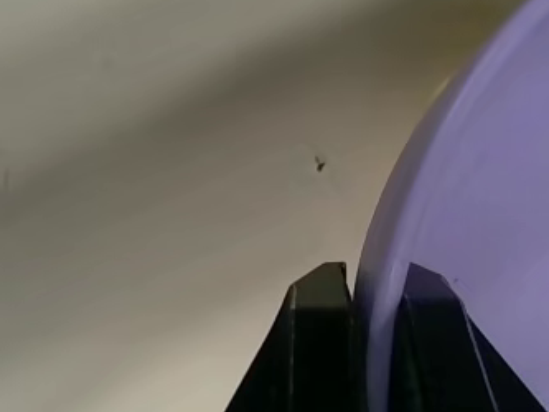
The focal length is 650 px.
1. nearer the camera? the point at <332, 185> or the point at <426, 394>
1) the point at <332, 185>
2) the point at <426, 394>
2
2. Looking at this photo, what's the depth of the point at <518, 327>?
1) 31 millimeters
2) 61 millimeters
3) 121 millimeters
3
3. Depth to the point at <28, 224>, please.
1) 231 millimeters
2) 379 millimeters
1
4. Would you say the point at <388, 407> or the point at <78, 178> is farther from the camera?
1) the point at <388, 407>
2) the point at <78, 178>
2
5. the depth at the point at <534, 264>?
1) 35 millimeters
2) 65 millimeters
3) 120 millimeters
3
